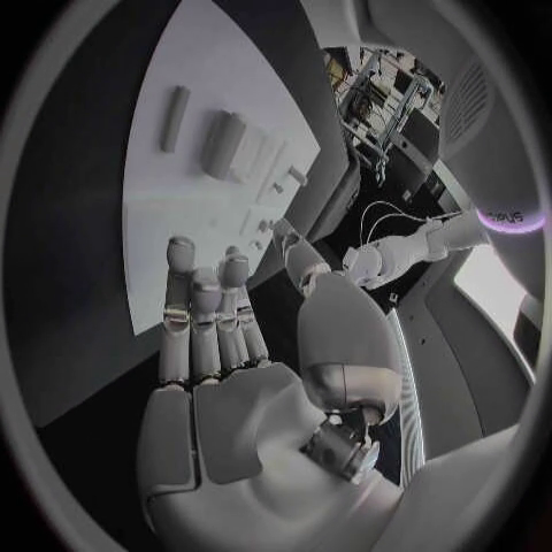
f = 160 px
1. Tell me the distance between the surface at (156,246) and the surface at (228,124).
Somewhere around 14.1cm.
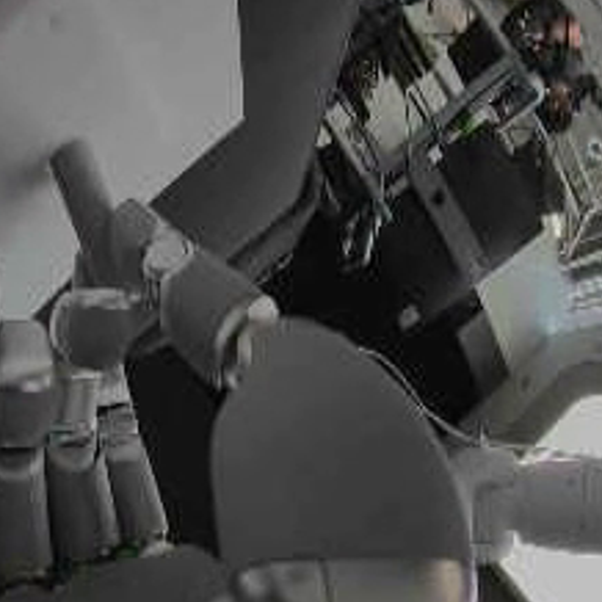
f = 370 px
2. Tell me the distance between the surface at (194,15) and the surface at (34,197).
Somewhere around 8.5cm.
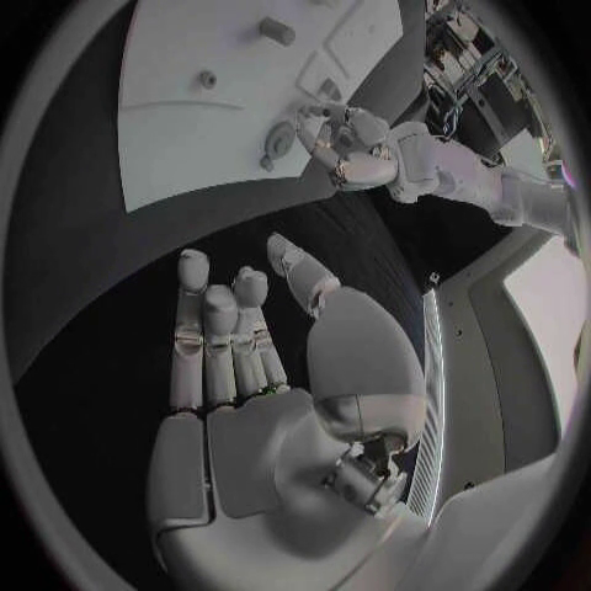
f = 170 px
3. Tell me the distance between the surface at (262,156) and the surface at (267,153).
Somewhere around 1.5cm.
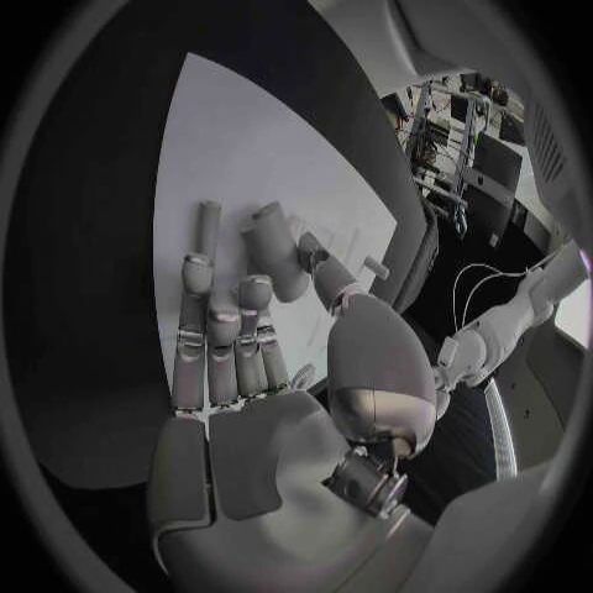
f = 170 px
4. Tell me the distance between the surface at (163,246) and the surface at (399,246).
Somewhere around 48.8cm.
